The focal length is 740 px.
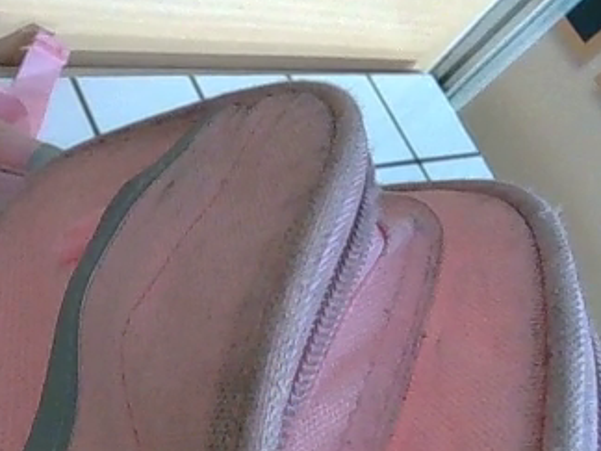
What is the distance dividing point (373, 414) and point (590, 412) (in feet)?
0.109

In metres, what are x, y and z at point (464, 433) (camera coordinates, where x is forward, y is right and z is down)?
(0.118, 0.026, 0.033)

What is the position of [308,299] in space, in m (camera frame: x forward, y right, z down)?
(0.100, 0.001, 0.010)

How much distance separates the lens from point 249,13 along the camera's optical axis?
0.576 meters

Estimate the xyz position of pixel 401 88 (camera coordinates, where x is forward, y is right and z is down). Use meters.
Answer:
(0.726, 0.093, -0.128)

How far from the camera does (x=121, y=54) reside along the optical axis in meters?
0.536

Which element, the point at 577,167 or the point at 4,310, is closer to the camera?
the point at 4,310

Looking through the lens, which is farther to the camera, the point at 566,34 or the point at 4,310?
the point at 566,34

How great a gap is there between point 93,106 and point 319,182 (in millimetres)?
408

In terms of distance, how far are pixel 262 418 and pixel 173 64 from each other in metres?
0.513

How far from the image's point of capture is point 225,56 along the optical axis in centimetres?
60.4

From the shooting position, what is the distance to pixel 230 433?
0.294 ft

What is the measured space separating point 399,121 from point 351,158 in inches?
23.06

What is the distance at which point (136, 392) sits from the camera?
134 mm

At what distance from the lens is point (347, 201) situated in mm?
112

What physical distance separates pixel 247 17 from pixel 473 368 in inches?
19.46

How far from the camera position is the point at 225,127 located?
0.169 meters

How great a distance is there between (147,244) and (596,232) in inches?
25.37

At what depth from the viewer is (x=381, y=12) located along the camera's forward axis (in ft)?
2.180

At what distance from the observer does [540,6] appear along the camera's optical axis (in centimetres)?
73.3
